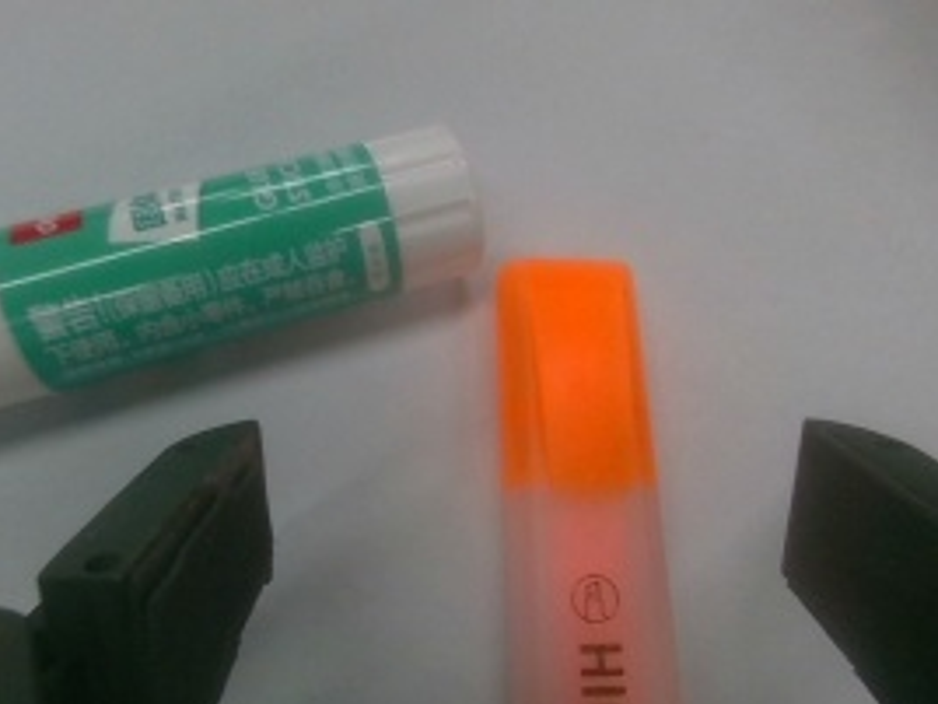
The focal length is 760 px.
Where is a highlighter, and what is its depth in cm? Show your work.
Pixel: (582, 527)
Opposite edges: (510, 553), (664, 547)
Span in pixels = √((664 − 510)² + (553 − 547)²) = 154 px
Actual span ≈ 2.4 cm
Depth = focal length × actual span ÷ span in pixels = 760 × 2.4 ÷ 154 = 11.8 cm
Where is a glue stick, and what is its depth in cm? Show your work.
Pixel: (134, 281)
Opposite edges: (116, 202), (155, 358)
Span in pixels = √((155 − 116)² + (358 − 202)²) = 161 px
Actual span ≈ 2.4 cm
Depth = focal length × actual span ÷ span in pixels = 760 × 2.4 ÷ 161 = 11.3 cm
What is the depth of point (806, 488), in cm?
9.3
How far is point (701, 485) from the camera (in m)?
0.133
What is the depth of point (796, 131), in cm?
16.0
